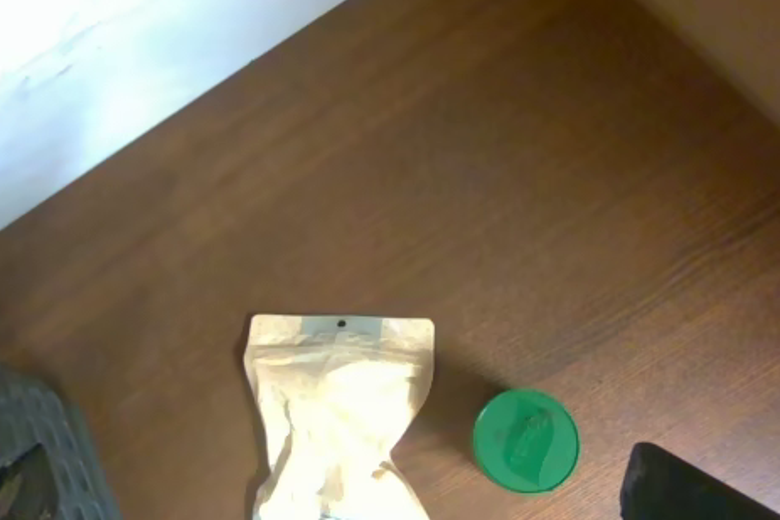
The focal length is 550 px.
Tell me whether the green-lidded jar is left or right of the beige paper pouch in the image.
right
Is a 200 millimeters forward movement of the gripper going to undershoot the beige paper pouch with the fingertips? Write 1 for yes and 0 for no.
1
